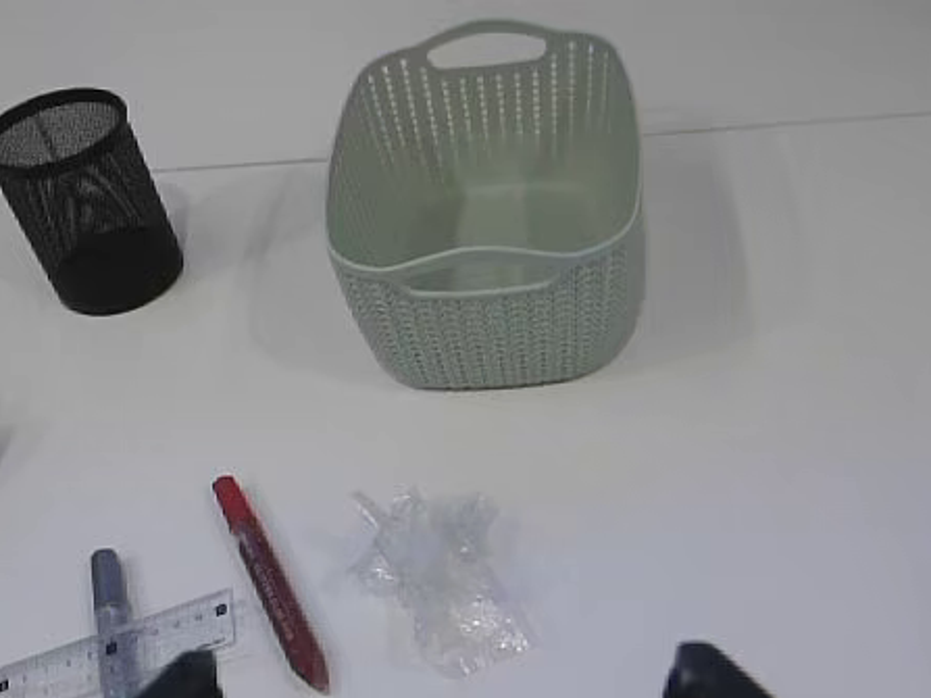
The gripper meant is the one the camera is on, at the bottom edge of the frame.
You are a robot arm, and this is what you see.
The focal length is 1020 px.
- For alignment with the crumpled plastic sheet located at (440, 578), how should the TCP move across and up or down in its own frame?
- right 0.6 centimeters, down 16.2 centimeters
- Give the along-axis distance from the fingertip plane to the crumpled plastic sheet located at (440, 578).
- 29.2 centimeters
